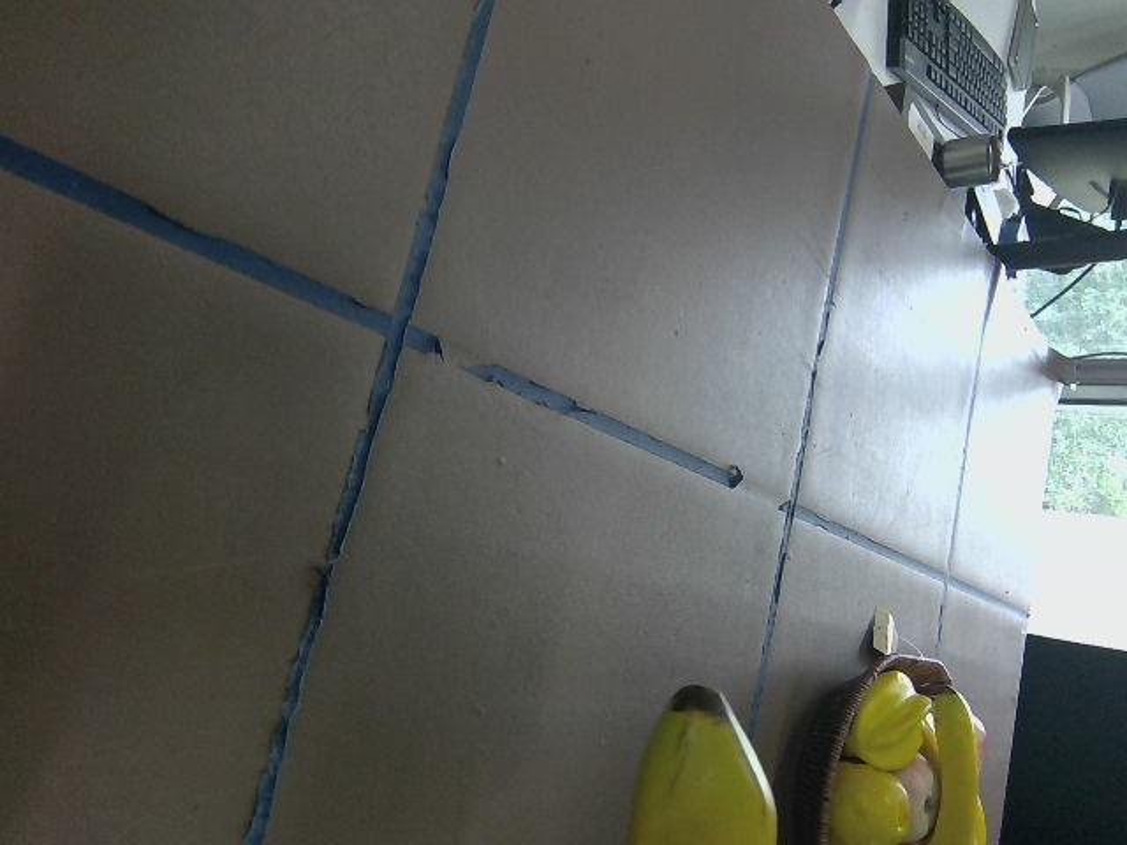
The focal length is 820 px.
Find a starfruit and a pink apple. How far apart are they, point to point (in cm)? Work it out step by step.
Starfruit: pixel (886, 731), depth ~ 65.7 cm
Pink apple: pixel (918, 775), depth ~ 67.9 cm
Gap across the image ~ 5.7 cm
Depth gap = 67.9 - 65.7 = 2.2 cm
Distance = sqrt(gap across the image**2 + depth gap**2) = sqrt(5.7**2 + 2.2**2) = 6.1 cm
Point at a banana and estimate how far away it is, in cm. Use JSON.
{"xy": [960, 782], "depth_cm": 68.5}
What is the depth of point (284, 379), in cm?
32.4
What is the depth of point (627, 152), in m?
0.475
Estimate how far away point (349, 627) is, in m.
0.351
